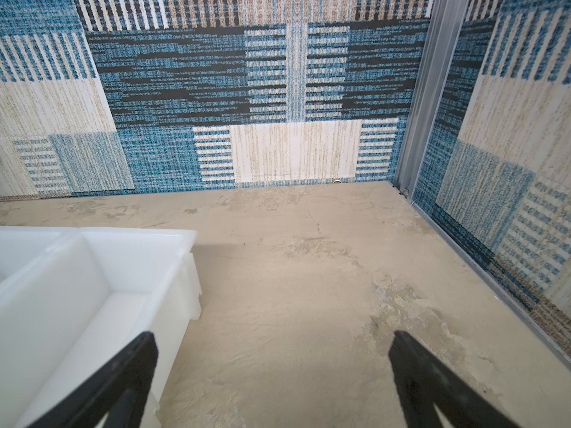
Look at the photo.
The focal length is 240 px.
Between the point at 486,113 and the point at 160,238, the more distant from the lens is the point at 486,113.
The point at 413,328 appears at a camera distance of 238mm.
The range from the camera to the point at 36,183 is 464mm.
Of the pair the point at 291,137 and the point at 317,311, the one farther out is the point at 291,137.
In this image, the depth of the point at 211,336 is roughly 226mm.
